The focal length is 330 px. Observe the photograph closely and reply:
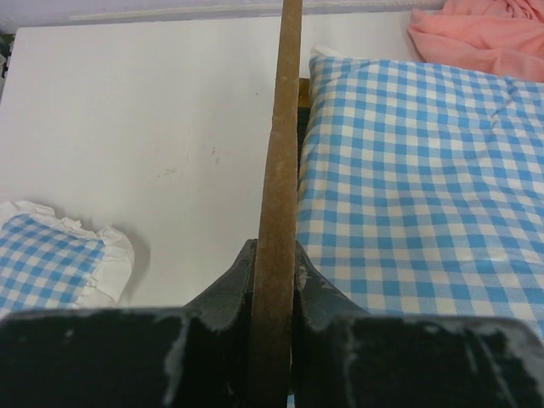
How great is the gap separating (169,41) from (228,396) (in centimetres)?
57.5

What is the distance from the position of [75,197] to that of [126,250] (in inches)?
5.06

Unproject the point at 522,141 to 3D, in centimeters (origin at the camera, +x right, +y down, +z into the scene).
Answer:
(22.3, -5.6, 29.8)

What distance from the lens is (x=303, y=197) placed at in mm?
262

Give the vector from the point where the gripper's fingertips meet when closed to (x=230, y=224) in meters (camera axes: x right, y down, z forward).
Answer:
(-0.060, 0.009, 0.292)

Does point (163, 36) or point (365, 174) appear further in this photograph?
point (163, 36)

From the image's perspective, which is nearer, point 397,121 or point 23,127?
point 397,121

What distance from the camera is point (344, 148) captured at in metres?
0.287

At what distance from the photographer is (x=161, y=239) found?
1.432 feet

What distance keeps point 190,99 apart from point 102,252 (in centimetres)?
25.0

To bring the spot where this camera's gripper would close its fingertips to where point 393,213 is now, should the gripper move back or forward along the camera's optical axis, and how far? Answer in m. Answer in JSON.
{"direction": "forward", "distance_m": 0.107}

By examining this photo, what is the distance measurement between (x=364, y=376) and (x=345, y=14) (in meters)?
0.611

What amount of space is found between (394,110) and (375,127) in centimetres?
3.0

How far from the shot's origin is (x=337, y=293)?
0.087 m

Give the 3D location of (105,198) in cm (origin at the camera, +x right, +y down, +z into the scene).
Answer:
(-23.6, -0.7, 45.3)

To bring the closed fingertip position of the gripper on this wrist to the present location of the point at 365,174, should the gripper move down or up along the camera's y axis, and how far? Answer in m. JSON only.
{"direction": "up", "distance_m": 0.043}

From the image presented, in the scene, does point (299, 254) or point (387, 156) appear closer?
point (299, 254)

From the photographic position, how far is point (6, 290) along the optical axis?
35.8 centimetres

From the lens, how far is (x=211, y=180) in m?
0.459

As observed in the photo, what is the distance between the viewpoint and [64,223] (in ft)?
1.379

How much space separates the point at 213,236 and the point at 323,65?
0.811 ft

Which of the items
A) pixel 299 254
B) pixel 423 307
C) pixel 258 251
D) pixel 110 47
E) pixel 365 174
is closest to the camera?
pixel 258 251

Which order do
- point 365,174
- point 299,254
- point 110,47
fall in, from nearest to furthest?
point 299,254 < point 365,174 < point 110,47

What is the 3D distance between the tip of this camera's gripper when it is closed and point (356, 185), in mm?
141

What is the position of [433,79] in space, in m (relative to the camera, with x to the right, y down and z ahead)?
(0.155, -0.123, 0.328)

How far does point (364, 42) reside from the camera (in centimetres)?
52.2

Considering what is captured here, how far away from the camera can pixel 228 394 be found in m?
0.062
